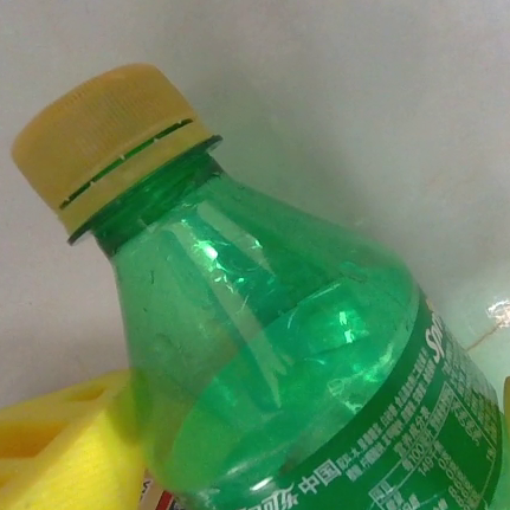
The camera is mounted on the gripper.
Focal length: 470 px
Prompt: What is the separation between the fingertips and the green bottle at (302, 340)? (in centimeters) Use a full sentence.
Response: The gap between the jaw tips and the green bottle at (302, 340) is about 3.3 centimeters.

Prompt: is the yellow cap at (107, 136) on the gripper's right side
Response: no

